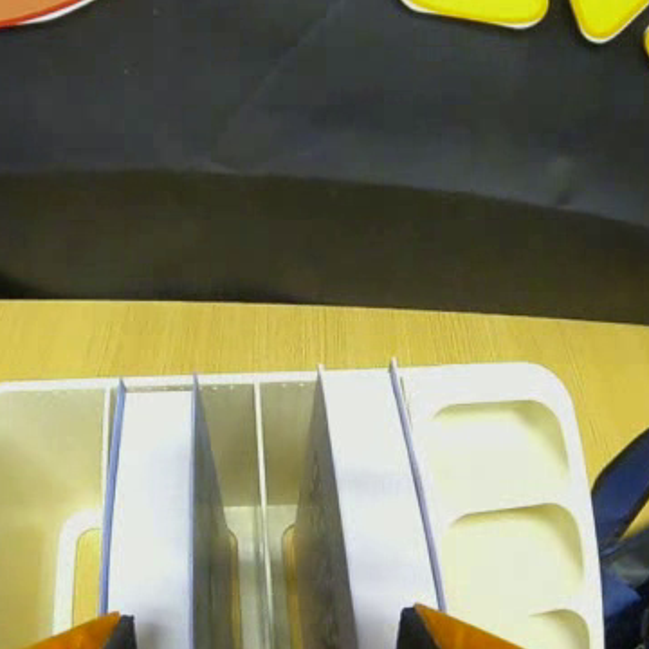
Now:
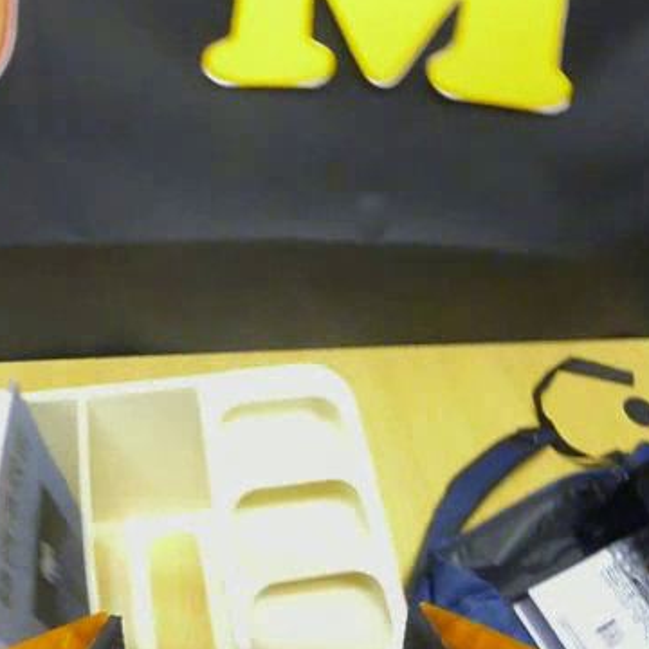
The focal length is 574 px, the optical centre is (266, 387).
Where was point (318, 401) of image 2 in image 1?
[530, 404]
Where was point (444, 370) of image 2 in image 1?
[592, 351]
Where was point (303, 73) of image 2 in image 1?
[513, 12]
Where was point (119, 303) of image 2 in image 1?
[256, 246]
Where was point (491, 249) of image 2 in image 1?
out of view
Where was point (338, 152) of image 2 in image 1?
[534, 107]
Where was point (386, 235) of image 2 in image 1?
[568, 202]
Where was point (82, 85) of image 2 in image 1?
out of view
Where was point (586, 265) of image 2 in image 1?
out of view
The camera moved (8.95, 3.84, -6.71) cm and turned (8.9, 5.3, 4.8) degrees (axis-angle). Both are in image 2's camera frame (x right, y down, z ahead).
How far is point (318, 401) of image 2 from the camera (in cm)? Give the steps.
Same point in image 1: (530, 404)
Lens distortion: too large to triangulate
Estimated depth ≈ 36.8 cm
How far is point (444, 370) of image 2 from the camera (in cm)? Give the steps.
Same point in image 1: (592, 351)
Lens distortion: too large to triangulate
Estimated depth ≈ 64.6 cm
